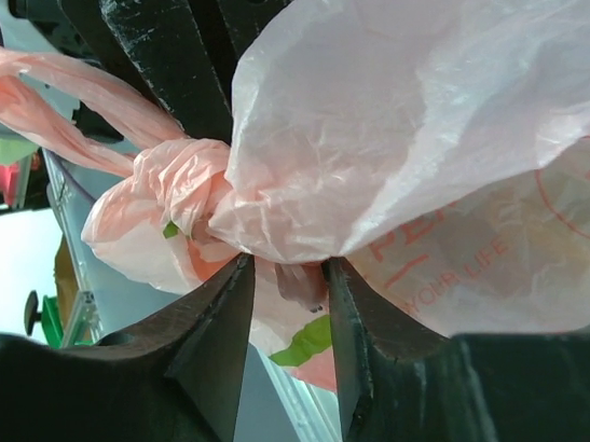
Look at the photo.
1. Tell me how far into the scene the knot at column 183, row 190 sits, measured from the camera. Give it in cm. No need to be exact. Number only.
12
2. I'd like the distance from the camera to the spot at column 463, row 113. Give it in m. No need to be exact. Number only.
0.10
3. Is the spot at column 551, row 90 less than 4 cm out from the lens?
no
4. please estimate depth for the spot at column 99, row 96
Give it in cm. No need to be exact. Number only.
13
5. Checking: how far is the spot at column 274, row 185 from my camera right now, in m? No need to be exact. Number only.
0.12
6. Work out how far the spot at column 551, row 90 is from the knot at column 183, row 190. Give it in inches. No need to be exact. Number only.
4
